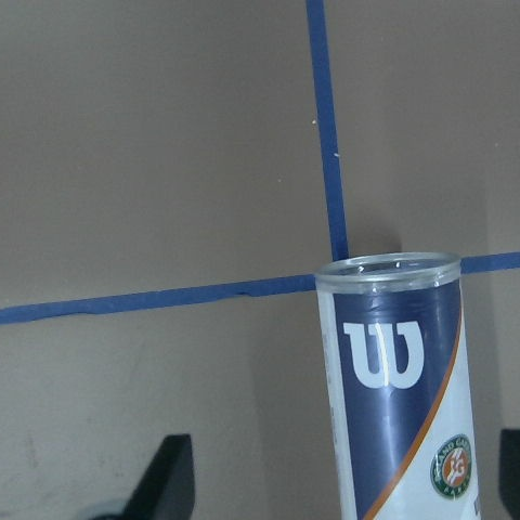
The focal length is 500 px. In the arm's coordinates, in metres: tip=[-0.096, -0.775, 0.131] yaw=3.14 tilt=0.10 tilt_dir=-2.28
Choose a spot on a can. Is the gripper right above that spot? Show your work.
Can: at (391, 308)
Going straight down, the gripper lands at: (311, 350)
Error right in the image ≈ 0.031 m
Error up in the image ≈ 0.033 m
Image right, in the arm's axes = (cos(yaw), sin(yaw)) = (cos(3.14), sin(3.14)) = (-1.000, 0.002)
Image up, in the arm's axes = (-sin(yaw), cos(yaw)) = (-0.002, -1.000)
Move = error right × image right + error up × image up = 0.031 × (-1.000, 0.002) + 0.033 × (-0.002, -1.000) = (-0.031, -0.033) m
Target = tip + move = (-0.096, -0.775) + (-0.031, -0.033) = (-0.127, -0.808) m
Distance to move = √((-0.031)² + (-0.033)²) = 0.045 m
Lined up (within 0.02 m)? 0.045 ≥ 0.02, so no
